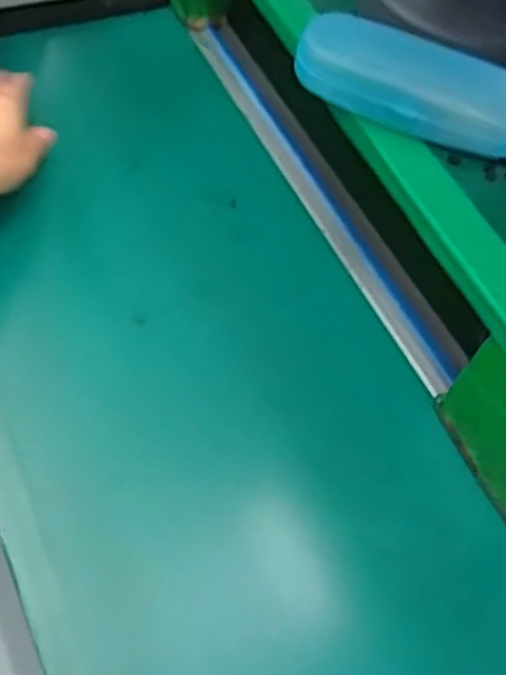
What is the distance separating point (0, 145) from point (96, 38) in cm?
22.2

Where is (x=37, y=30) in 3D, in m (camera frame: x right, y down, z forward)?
(-0.192, -0.268, 0.670)

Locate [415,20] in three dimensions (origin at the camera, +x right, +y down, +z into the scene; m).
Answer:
(0.108, -0.214, 0.551)

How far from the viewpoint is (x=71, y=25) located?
0.678 metres

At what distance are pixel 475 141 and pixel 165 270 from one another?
21.6 centimetres

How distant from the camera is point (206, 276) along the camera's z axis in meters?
0.548

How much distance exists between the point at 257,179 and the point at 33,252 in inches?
7.34

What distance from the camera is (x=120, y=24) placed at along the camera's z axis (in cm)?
68.8

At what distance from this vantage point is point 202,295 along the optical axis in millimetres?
539

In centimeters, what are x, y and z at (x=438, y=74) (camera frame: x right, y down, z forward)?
(11.0, -15.8, 49.0)

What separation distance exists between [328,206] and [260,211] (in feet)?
0.177

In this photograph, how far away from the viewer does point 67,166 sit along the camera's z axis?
0.584 metres

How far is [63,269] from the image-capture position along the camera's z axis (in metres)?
0.533

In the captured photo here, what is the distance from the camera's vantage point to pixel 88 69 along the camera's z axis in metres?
0.649

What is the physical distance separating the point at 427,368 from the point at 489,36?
0.227 meters

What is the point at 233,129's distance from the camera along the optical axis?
0.637 metres

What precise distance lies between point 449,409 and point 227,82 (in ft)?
1.142

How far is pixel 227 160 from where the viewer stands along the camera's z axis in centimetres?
61.7
